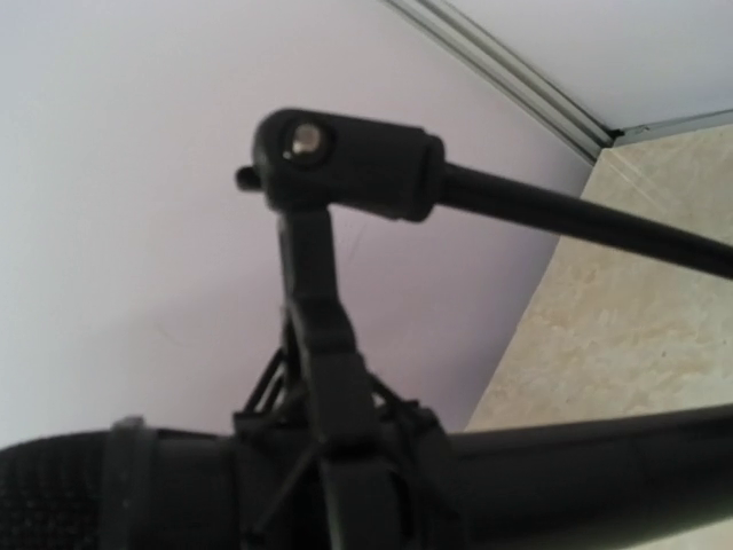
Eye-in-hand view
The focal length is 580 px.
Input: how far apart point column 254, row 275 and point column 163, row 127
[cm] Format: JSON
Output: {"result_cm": 16.3}
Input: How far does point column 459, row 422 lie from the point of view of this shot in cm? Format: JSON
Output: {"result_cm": 61.5}
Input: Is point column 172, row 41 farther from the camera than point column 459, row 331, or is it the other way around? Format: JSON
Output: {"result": "point column 459, row 331"}
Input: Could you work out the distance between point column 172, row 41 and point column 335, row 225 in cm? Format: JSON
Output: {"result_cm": 23.6}
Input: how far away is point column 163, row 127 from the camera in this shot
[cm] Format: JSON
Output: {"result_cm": 51.8}
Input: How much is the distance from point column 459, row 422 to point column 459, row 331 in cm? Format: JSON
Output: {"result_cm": 9.8}
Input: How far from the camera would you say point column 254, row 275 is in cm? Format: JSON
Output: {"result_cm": 54.9}
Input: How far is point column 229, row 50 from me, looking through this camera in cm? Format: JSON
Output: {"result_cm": 53.4}
